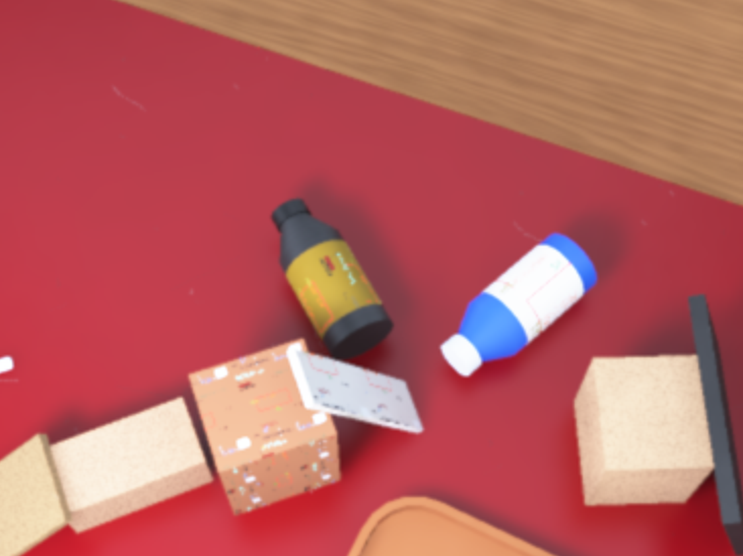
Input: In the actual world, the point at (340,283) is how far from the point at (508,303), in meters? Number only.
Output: 0.13
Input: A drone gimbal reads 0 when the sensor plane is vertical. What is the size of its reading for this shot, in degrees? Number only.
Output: 64
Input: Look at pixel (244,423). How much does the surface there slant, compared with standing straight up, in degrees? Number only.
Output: 90
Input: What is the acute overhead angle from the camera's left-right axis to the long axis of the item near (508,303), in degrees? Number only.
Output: 42
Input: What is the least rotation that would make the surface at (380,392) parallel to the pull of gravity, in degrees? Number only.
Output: 32
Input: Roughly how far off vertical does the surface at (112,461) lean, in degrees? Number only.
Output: 90
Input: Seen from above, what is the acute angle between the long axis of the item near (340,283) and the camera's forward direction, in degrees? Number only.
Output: 28
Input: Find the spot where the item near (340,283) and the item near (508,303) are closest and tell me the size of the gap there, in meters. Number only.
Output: 0.04
